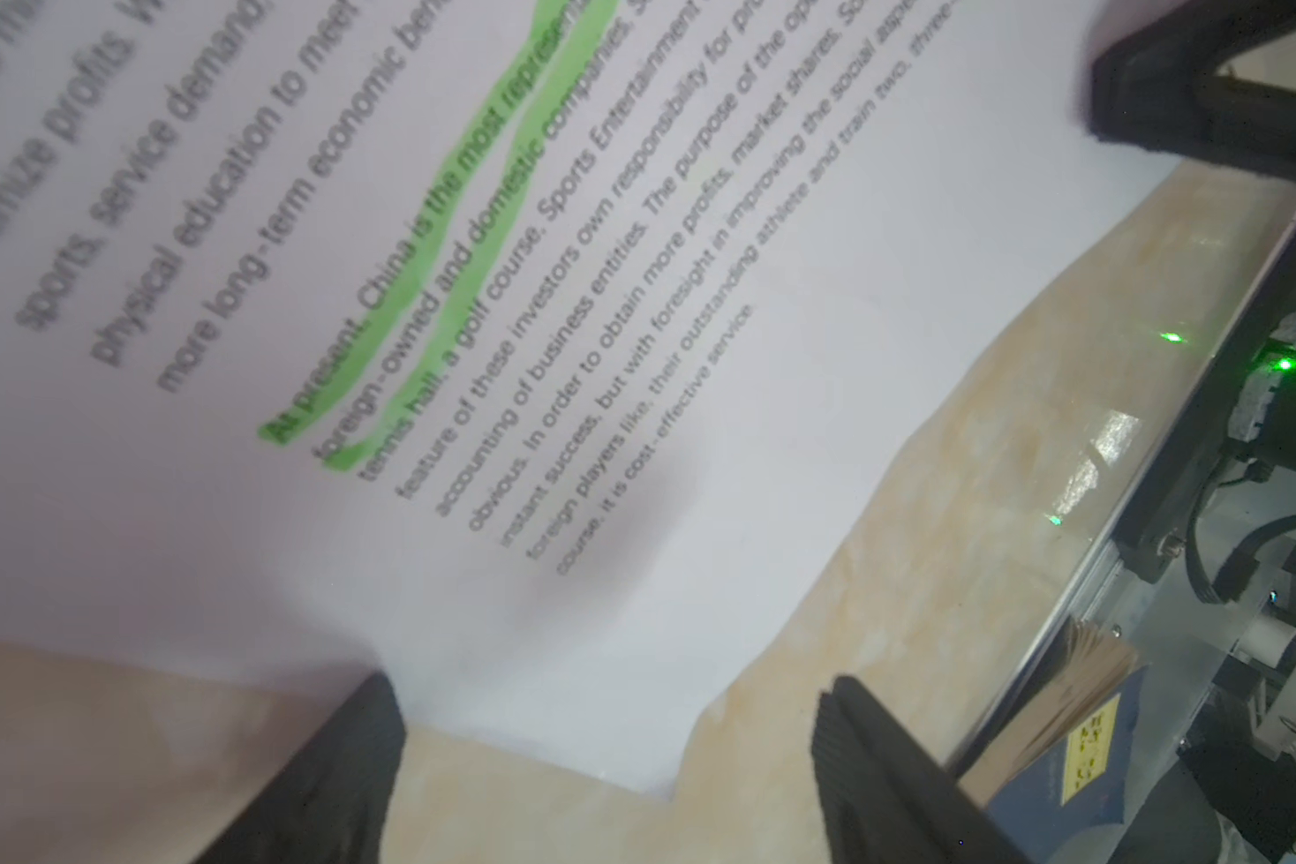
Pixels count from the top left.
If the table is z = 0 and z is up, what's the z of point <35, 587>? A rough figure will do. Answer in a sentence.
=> It's 0 in up.
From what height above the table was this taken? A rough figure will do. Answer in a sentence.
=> The camera is at 3 in.
